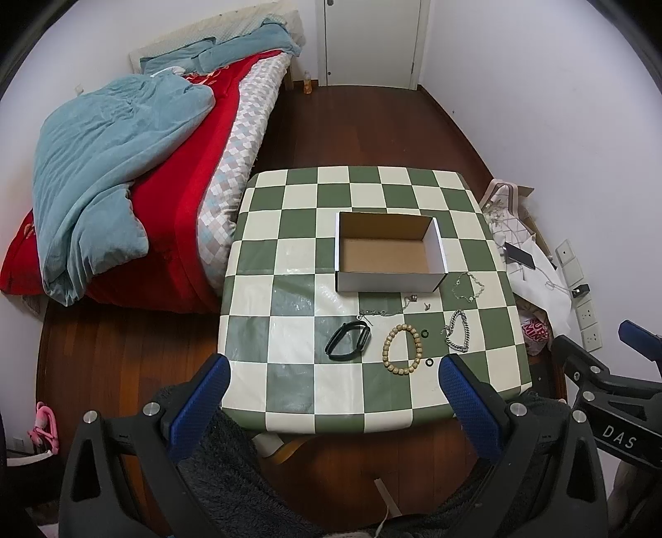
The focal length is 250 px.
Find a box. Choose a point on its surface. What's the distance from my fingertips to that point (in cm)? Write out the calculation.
Where the fingertips would meet: pixel (332, 346), depth ~ 13.1 cm
Box: pixel (382, 251), depth ~ 45.2 cm
Forward = object depth - fingertip depth = 45.2 - 13.1 = 32.1 cm
Right of the fingertips ~ 9.1 cm
Down from the fingertips ~ -8.8 cm
Total distance = sqrt(forward**2 + right**2 + down**2) = sqrt(32.1**2 + 9.1**2 + (-8.8)**2) = 34.5 cm
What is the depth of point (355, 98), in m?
1.62
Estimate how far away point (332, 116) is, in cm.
146.4
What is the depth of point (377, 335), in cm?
38.5
